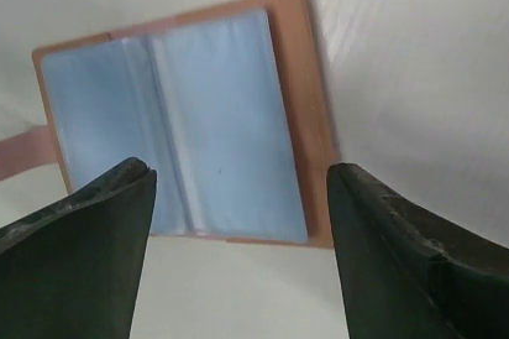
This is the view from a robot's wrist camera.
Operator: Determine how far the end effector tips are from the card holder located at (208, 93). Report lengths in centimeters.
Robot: 7.0 centimeters
